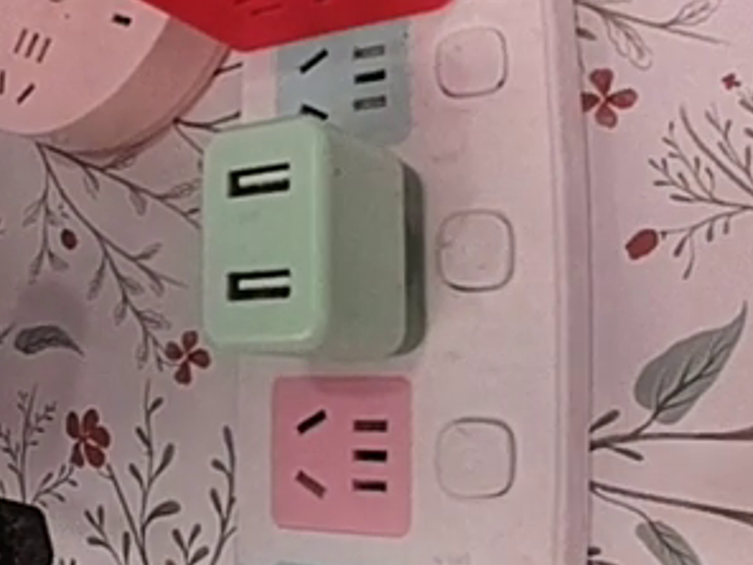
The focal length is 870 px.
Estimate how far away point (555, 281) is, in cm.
16.5
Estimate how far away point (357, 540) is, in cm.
18.5
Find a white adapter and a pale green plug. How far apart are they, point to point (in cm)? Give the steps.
White adapter: at (80, 67), depth: about 23.0 cm
Pale green plug: at (311, 212), depth: about 14.0 cm
Gap across the image: about 9.0 cm
Depth gap = 23.0 - 14.0 = 9.0 cm
Straight-line distance = sqrt(gap across the image^2 + depth gap^2) = sqrt(9.0^2 + 9.0^2) = 12.7 cm
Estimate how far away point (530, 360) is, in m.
0.167
